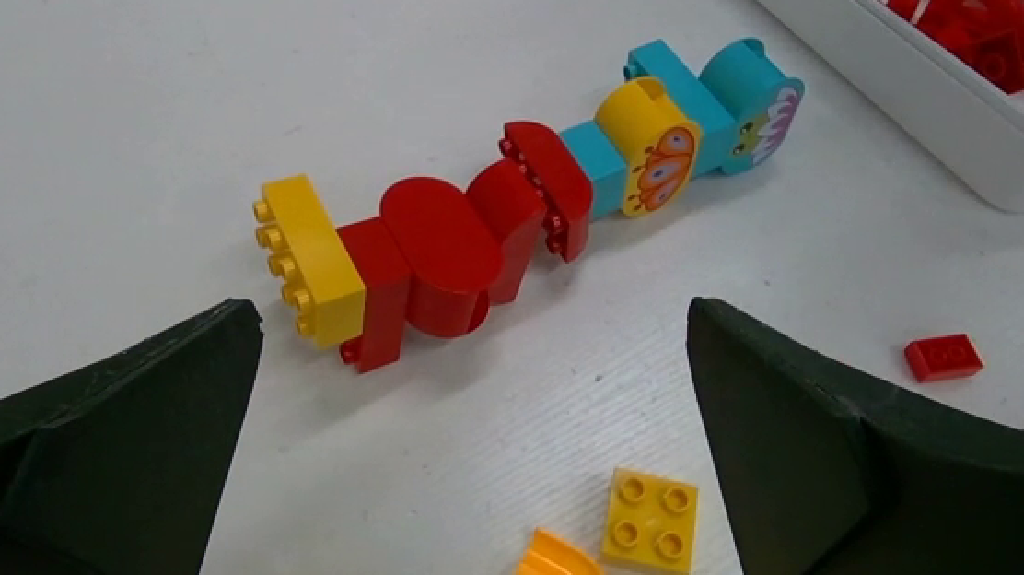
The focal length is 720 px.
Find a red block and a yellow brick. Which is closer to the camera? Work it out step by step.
Red block: pixel (942, 358), depth ≈ 29.7 cm
Yellow brick: pixel (651, 509), depth ≈ 26.1 cm
Comparison: 26.1 < 29.7
Closer to the camera: yellow brick
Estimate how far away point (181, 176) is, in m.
0.38
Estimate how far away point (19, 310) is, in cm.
34.0
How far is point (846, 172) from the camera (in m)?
0.37
